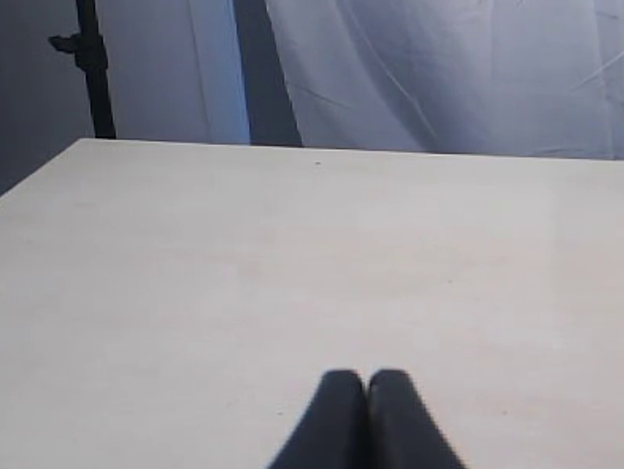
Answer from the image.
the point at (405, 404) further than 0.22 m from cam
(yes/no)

No.

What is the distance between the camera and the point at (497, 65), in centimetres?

About 83 cm.

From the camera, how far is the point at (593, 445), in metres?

About 0.38 m.

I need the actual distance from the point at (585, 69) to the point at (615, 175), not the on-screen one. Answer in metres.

About 0.19 m.

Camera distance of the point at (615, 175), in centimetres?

About 63 cm.

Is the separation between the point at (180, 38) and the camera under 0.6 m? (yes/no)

No.

